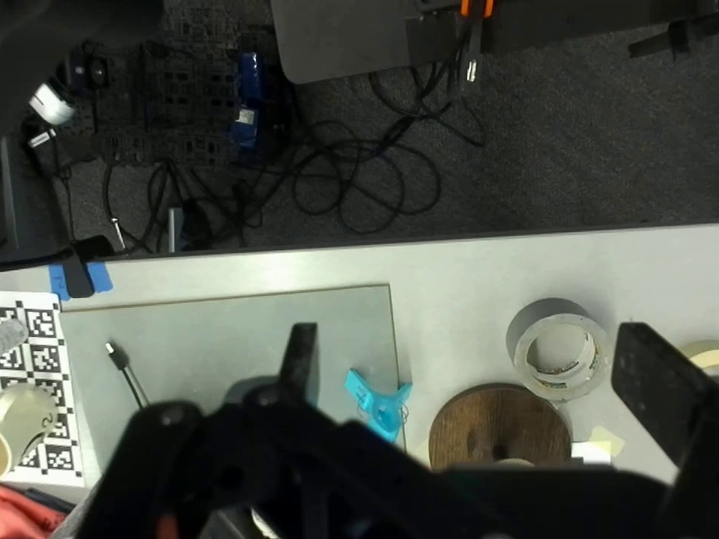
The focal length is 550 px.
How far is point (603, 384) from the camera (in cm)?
65.2
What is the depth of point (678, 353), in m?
0.133
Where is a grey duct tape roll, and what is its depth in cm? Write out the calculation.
Pixel: (560, 384)
Endpoints: (539, 300), (579, 396)
Apparent size = sqrt((579 - 539)**2 + (396 - 300)**2) = 104 px
Real size ~ 11.3 cm
Depth = focal length * real size / apparent size = 550 * 11.3 / 104 = 59.8 cm
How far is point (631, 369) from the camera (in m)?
0.149
